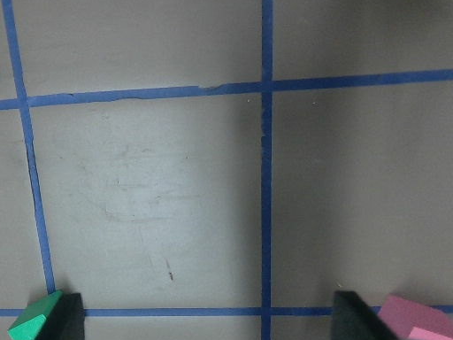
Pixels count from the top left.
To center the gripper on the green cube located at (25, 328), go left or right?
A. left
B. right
A
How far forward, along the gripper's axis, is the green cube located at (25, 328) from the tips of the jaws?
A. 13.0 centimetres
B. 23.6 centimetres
B
